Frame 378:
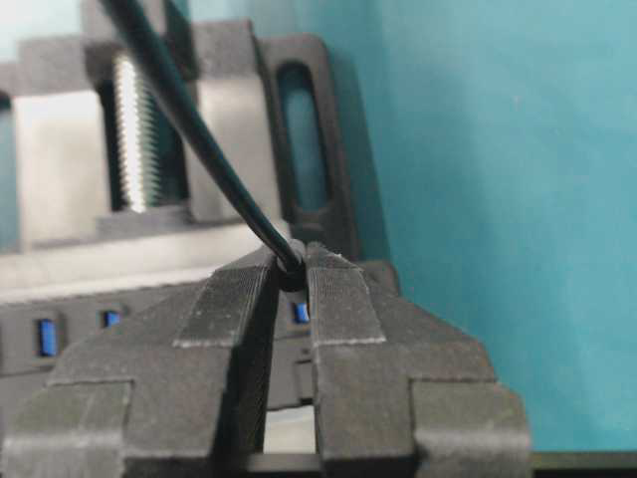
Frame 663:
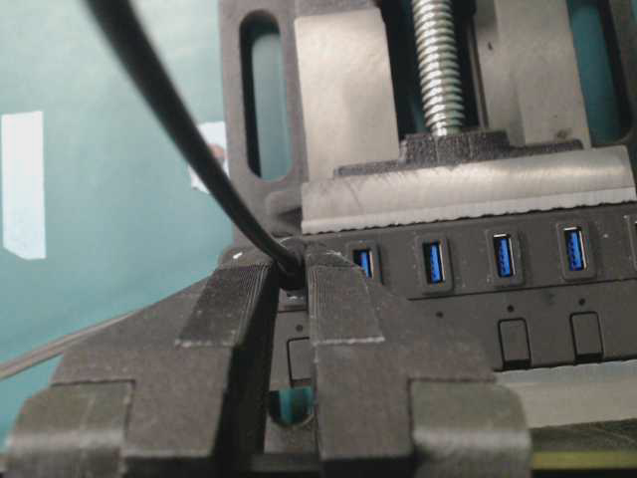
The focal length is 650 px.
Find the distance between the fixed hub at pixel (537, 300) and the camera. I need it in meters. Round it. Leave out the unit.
0.19
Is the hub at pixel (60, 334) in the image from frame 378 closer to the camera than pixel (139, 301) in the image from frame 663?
yep
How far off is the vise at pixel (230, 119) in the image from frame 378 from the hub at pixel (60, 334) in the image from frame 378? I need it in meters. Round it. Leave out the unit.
0.11
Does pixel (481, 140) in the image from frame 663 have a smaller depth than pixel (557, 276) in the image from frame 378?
yep
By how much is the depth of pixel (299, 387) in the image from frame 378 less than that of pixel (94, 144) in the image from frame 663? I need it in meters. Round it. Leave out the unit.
0.06
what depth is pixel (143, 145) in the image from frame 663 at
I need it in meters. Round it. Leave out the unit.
0.27
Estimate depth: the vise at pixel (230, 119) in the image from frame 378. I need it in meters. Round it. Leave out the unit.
0.26
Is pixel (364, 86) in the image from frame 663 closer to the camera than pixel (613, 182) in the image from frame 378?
yep
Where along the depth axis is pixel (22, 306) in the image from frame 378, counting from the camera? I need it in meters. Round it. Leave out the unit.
0.21
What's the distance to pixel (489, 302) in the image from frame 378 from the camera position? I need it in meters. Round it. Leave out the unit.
0.28
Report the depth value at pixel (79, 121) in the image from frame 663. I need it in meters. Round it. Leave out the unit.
0.27
